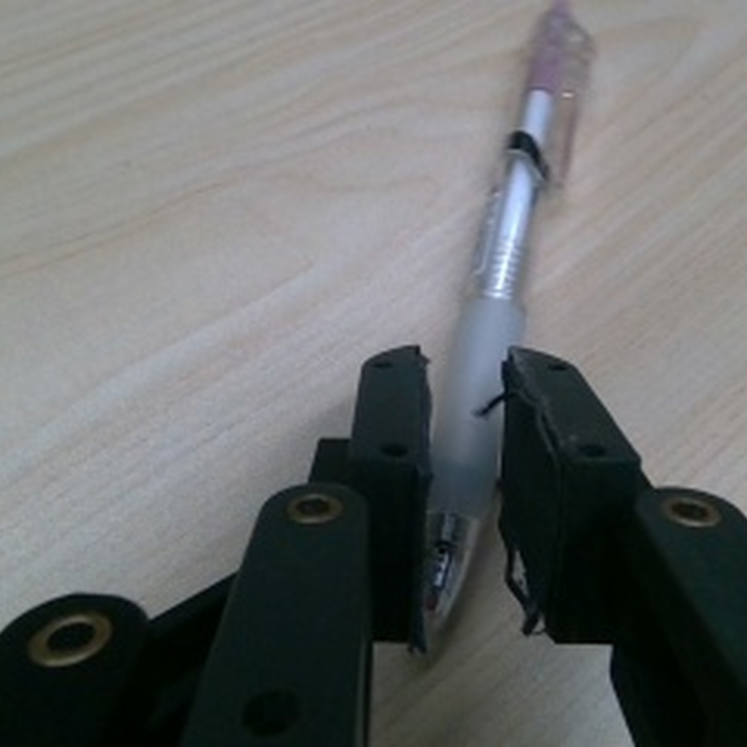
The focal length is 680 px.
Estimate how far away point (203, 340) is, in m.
0.123
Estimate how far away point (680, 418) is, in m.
0.123
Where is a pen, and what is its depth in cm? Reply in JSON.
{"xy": [536, 147], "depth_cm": 14.5}
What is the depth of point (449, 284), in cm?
13.3
